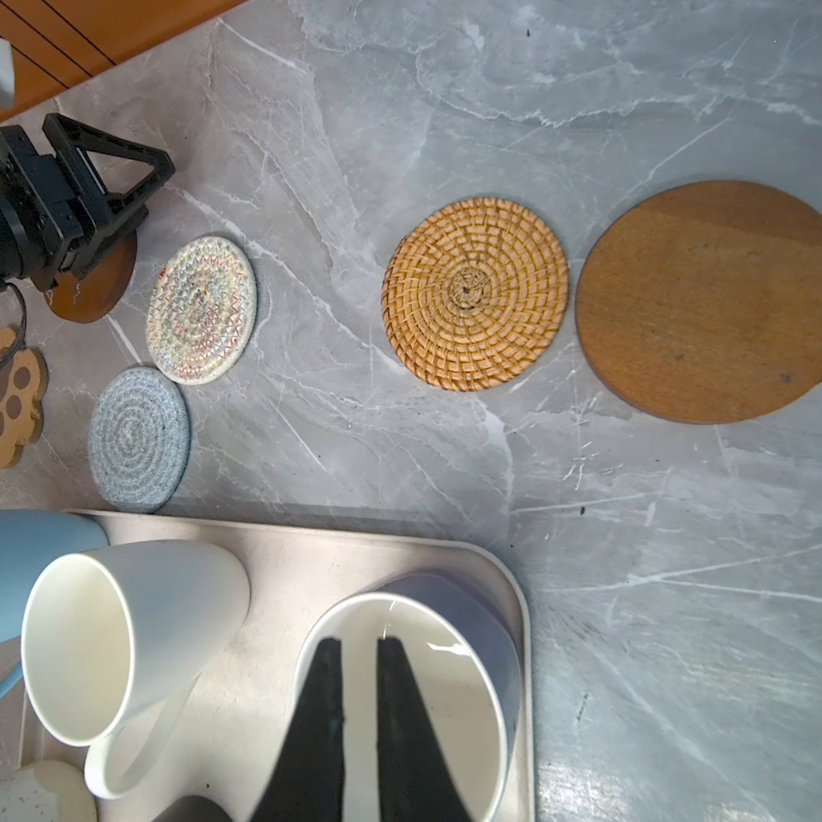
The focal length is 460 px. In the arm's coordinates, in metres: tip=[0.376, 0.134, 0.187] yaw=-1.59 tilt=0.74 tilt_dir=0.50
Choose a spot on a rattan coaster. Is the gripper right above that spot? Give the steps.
Rattan coaster: pixel (475, 286)
Where the gripper would land: (494, 545)
Offset right in the picture ~ -0.004 m
Offset up in the picture ~ 0.136 m
Picture right, in the arm's axes = (cos(yaw), sin(yaw)) = (cos(-1.59), sin(-1.59)) = (-0.019, -1.000)
Picture up, in the arm's axes = (-sin(yaw), cos(yaw)) = (1.000, -0.019)
Move = offset right * picture right + offset up * picture up = -0.004 * (-0.019, -1.000) + 0.136 * (1.000, -0.019) = (0.136, 0.001) m
Goal = tip + move = (0.376, 0.134) + (0.136, 0.001) = (0.512, 0.135) m
Distance to move = sqrt(0.136**2 + 0.001**2) = 0.136 m
Lined up (within 0.02 m)? 0.136 >= 0.02, so no
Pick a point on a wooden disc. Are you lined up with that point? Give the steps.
Wooden disc: pixel (718, 306)
Where the gripper would land: (494, 545)
Offset right in the picture ~ 0.108 m
Offset up in the picture ~ 0.107 m
Picture right, in the arm's axes = (cos(yaw), sin(yaw)) = (cos(-1.59), sin(-1.59)) = (-0.019, -1.000)
Picture up, in the arm's axes = (-sin(yaw), cos(yaw)) = (1.000, -0.019)
Move = offset right * picture right + offset up * picture up = 0.108 * (-0.019, -1.000) + 0.107 * (1.000, -0.019) = (0.105, -0.110) m
Goal = tip + move = (0.376, 0.134) + (0.105, -0.110) = (0.481, 0.024) m
Distance to move = sqrt(0.105**2 + (-0.110)**2) = 0.152 m
Lined up (within 0.02 m)? 0.152 >= 0.02, so no
